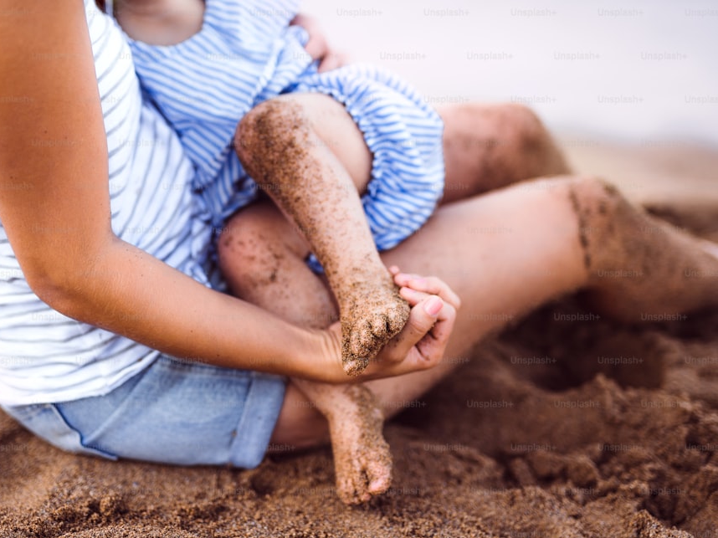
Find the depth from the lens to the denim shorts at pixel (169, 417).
The depth is 0.707 m.
